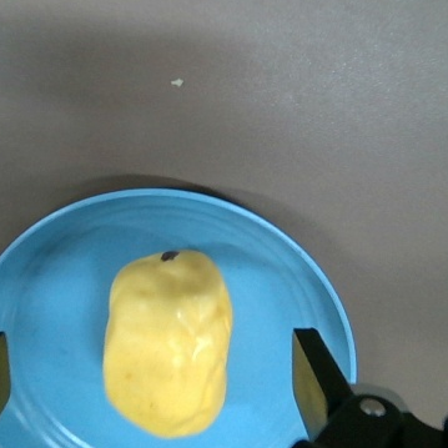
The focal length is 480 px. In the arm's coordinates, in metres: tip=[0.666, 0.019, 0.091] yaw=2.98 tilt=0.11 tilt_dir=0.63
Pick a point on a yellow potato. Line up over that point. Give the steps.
Yellow potato: at (169, 342)
Going straight down, the gripper lands at: (169, 263)
Error right in the picture ≈ 0.002 m
Error up in the picture ≈ -0.029 m
Picture right, in the arm's axes = (cos(yaw), sin(yaw)) = (cos(2.98), sin(2.98)) = (-0.987, 0.161)
Picture up, in the arm's axes = (-sin(yaw), cos(yaw)) = (-0.161, -0.987)
Move = error right × picture right + error up × picture up = 0.002 × (-0.987, 0.161) + (-0.029) × (-0.161, -0.987) = (0.003, 0.029) m
New position = tip + move = (0.666, 0.019) + (0.003, 0.029) = (0.669, 0.048) m
Distance to move = √(0.003² + 0.029²) = 0.029 m
Lined up before moving (within 0.02 m)? 0.029 ≥ 0.02, so no
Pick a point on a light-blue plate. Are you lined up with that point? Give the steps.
Light-blue plate: at (44, 288)
Going straight down, the gripper lands at: (169, 263)
Error right in the picture ≈ -0.070 m
Error up in the picture ≈ -0.026 m
Picture right, in the arm's axes = (cos(yaw), sin(yaw)) = (cos(2.98), sin(2.98)) = (-0.987, 0.161)
Picture up, in the arm's axes = (-sin(yaw), cos(yaw)) = (-0.161, -0.987)
Move = error right × picture right + error up × picture up = -0.070 × (-0.987, 0.161) + (-0.026) × (-0.161, -0.987) = (0.073, 0.014) m
New position = tip + move = (0.666, 0.019) + (0.073, 0.014) = (0.739, 0.033) m
Distance to move = √(0.073² + 0.014²) = 0.074 m
Lined up (within 0.02 m)? 0.074 ≥ 0.02, so no
